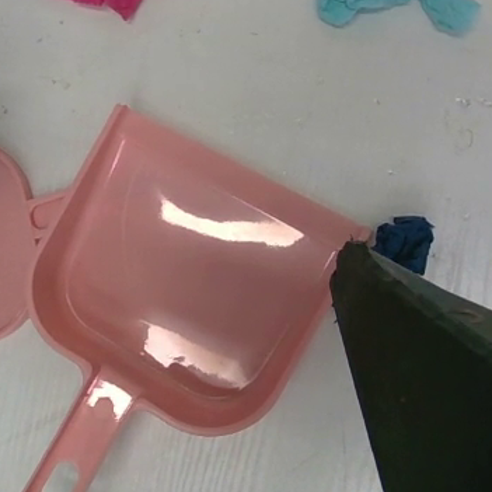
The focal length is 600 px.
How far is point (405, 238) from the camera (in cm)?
27.7
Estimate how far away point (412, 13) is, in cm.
30.2
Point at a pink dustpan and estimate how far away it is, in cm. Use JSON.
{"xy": [182, 271], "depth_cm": 31.8}
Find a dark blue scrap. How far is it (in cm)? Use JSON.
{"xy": [405, 236], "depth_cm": 27.7}
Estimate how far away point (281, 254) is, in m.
0.304
